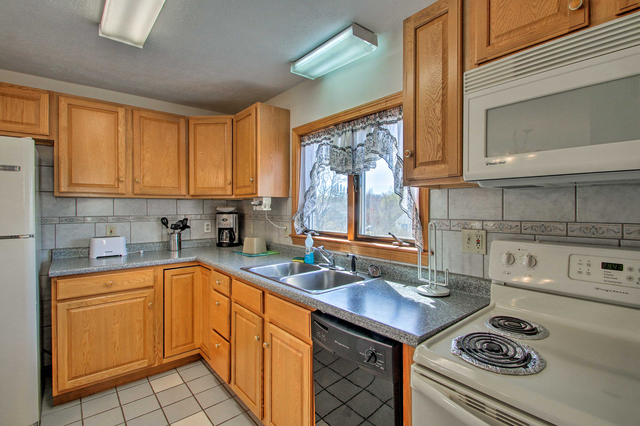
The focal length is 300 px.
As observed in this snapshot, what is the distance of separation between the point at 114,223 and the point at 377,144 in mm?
2438

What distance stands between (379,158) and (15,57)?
2592 millimetres

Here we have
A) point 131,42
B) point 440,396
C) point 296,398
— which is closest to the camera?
point 440,396

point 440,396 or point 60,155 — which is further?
point 60,155

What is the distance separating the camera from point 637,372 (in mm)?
775

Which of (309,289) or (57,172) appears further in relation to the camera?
(57,172)

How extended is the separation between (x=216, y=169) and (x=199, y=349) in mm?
1617

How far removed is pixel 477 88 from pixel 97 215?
119 inches

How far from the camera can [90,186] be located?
2416 millimetres

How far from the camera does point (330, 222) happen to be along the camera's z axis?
7.91ft

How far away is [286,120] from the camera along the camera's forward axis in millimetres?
2705

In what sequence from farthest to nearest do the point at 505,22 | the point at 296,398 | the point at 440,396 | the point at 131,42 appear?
the point at 131,42 > the point at 296,398 > the point at 505,22 > the point at 440,396

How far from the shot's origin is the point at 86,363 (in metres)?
2.12

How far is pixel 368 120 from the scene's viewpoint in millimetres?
1960

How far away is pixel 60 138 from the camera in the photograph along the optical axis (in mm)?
2279

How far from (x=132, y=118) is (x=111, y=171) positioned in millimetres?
493

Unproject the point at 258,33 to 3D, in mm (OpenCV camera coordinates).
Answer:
(-372, -1083, 1817)

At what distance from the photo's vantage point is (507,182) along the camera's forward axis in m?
1.06

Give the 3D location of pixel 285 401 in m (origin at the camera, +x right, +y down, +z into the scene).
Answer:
(-0.18, 0.97, 1.55)

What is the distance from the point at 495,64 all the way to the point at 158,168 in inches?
105

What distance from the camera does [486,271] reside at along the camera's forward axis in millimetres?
1396

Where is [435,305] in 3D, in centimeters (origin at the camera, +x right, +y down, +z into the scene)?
(49, 39, 128)

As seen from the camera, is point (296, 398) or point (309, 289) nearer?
point (296, 398)
